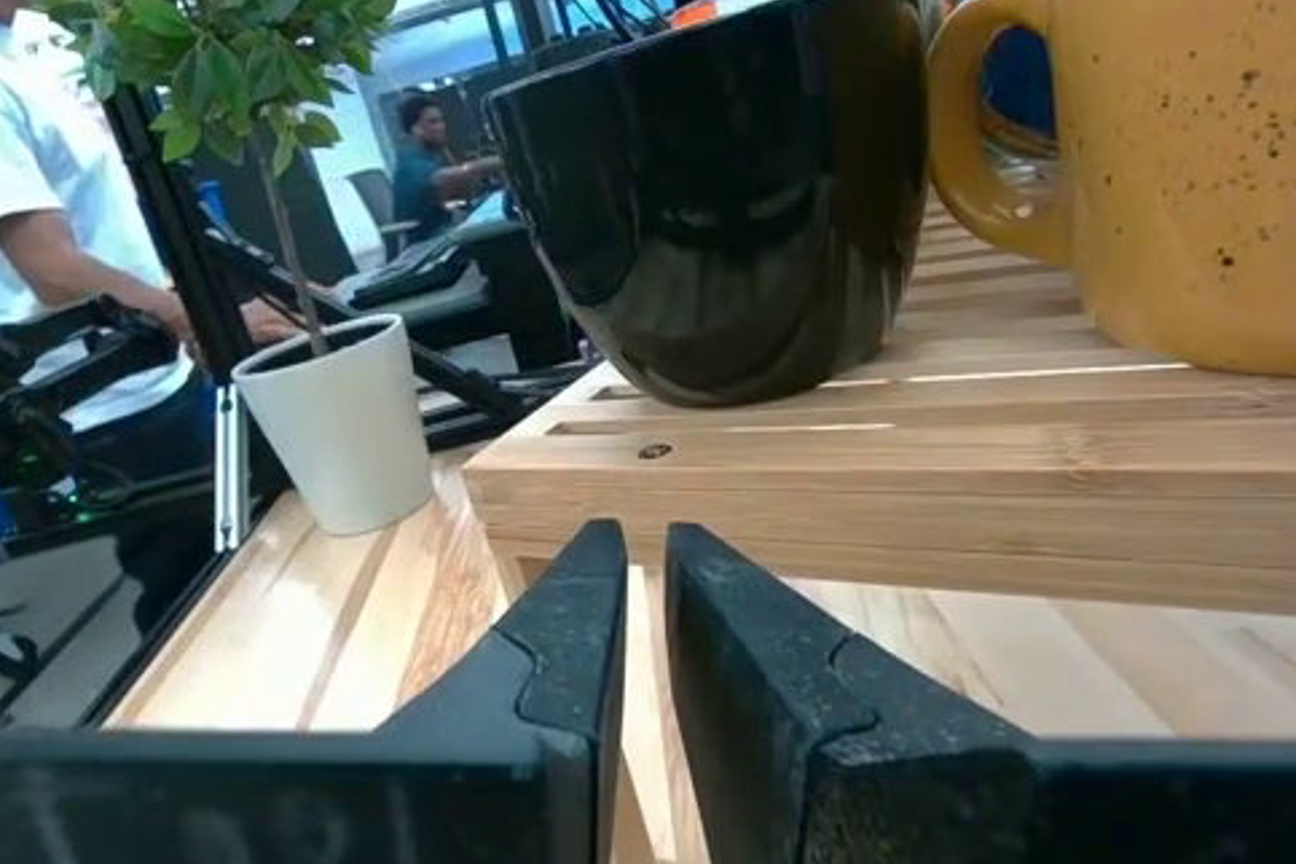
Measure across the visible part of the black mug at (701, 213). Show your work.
Actual size ≈ 9.8 cm
Endpoints: (544, 266), (924, 140)
Size in the image = sqrt((924 - 544)^2 + (266 - 140)^2) = 400 px
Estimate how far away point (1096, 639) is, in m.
0.377
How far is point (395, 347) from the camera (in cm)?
65.2
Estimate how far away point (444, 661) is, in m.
0.467
